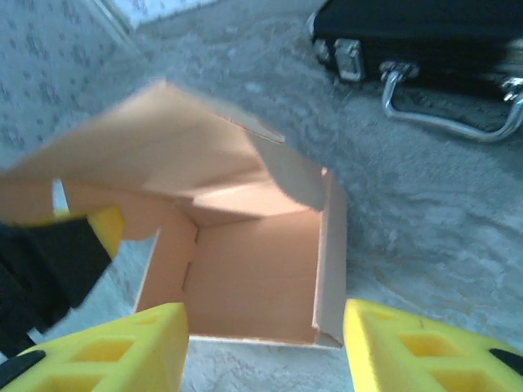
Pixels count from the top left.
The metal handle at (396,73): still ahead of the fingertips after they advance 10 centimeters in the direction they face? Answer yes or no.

yes

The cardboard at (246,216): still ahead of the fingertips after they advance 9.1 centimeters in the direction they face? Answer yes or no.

yes

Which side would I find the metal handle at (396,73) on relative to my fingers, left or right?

right

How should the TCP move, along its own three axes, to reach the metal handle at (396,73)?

11.4 centimeters right, then 5.2 centimeters up, then 21.9 centimeters forward

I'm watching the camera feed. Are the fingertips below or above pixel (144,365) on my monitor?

above

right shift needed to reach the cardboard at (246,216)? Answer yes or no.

no

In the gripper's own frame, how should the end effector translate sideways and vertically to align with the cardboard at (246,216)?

1.4 centimeters left, then 6.2 centimeters down

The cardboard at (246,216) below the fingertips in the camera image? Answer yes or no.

no

